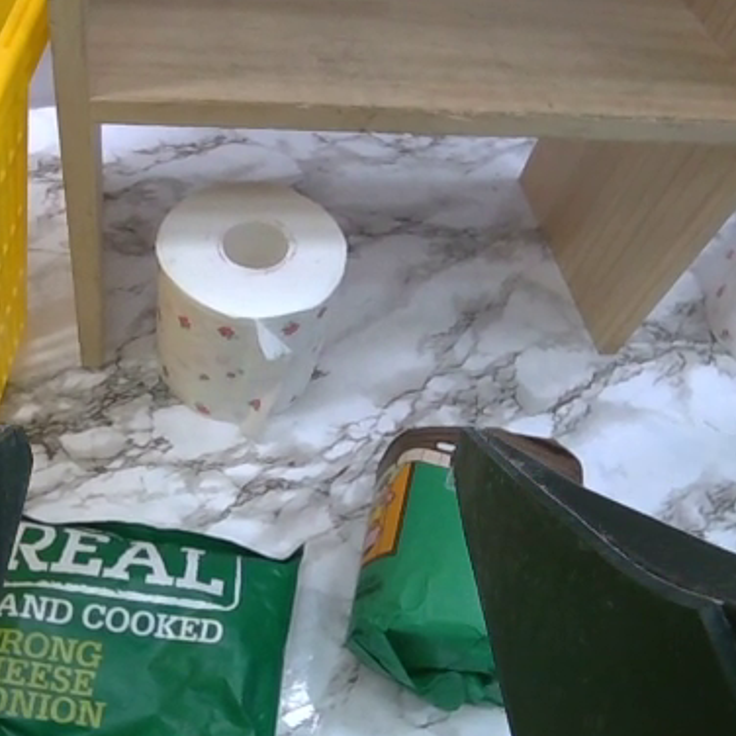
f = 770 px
Input: Listing them right to left as the camera sees them, which should I name first, the dark green package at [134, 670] or the roll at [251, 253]?
Output: The roll
Input: Scanning the image from right to left, is the roll passed before the dark green package?
Output: Yes
